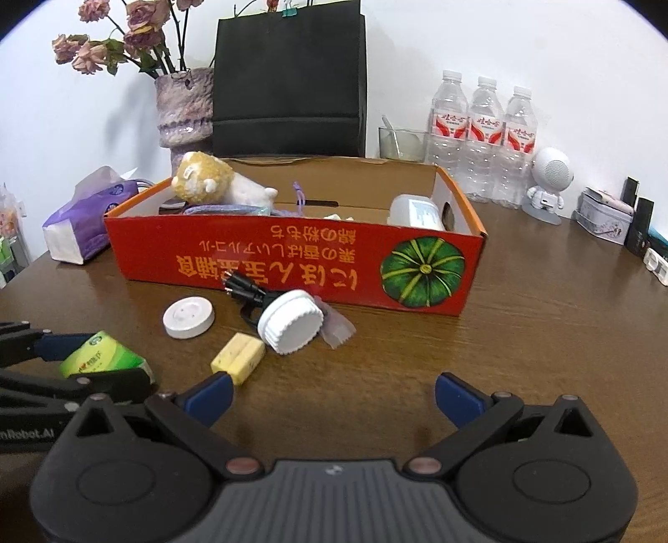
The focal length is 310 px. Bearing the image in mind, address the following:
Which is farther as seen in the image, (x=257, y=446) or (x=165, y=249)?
(x=165, y=249)

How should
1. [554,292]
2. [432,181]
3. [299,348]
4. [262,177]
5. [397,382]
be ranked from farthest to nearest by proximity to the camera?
[262,177], [432,181], [554,292], [299,348], [397,382]

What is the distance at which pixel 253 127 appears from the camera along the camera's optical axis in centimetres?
43.3

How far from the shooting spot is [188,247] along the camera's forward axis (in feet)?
0.746

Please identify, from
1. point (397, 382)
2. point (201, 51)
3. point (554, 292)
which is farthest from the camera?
point (201, 51)

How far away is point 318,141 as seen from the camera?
0.429 m

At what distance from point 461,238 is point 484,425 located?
0.146 meters

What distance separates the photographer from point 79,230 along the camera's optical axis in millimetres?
277

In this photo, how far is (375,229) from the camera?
19.4 centimetres

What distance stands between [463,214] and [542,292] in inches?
4.80

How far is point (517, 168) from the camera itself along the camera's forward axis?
42.9 centimetres

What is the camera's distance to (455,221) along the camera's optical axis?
0.869 feet

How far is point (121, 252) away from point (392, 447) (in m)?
0.283

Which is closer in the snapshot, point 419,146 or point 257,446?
point 257,446

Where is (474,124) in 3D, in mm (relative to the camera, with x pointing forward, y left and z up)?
(405, -225, 285)

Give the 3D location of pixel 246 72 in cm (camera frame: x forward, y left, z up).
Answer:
(38.3, 14.1, 36.4)

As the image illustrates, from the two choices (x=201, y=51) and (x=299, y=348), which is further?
(x=201, y=51)

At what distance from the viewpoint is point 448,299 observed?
0.718ft

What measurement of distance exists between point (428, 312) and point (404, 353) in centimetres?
4.7

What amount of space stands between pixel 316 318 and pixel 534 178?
494mm

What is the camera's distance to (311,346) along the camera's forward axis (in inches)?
8.04

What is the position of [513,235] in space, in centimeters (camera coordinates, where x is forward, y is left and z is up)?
(37.5, -24.8, 9.1)

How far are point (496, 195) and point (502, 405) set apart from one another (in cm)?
51.2
